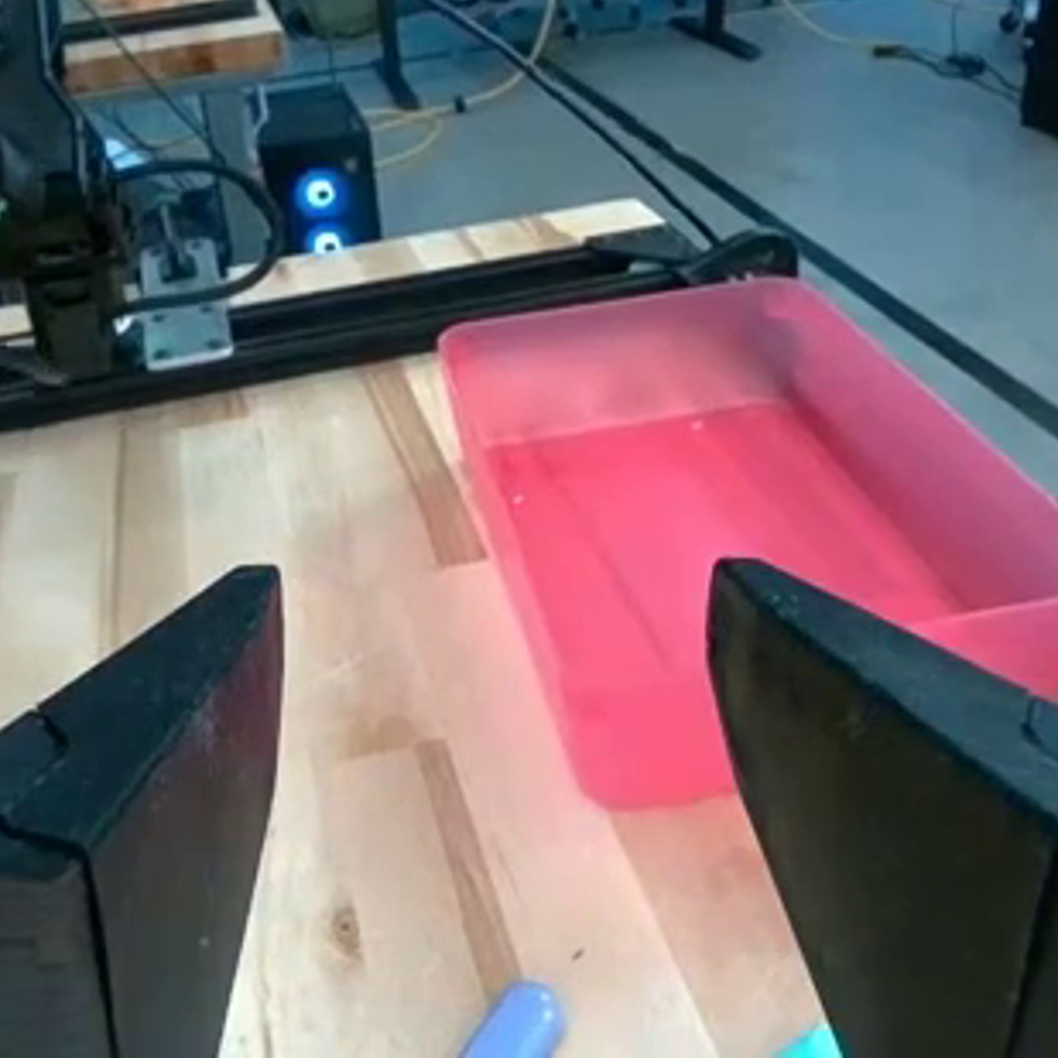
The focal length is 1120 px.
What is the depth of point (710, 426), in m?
0.601
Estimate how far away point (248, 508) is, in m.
0.568
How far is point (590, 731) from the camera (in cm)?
36.1
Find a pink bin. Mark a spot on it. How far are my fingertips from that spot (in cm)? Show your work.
Where the fingertips would meet: at (526, 635), depth ≈ 10.9 cm
Pink bin: at (696, 426), depth ≈ 60.2 cm
Forward = object depth − fingertip depth = 60.2 − 10.9 = 49.3 cm
Right of the fingertips ≈ 14.0 cm
Down from the fingertips ≈ -2.9 cm
Straight-line distance = √(forward² + right² + down²) = √(49.3² + 14.0² + (-2.9)²) = 51.3 cm
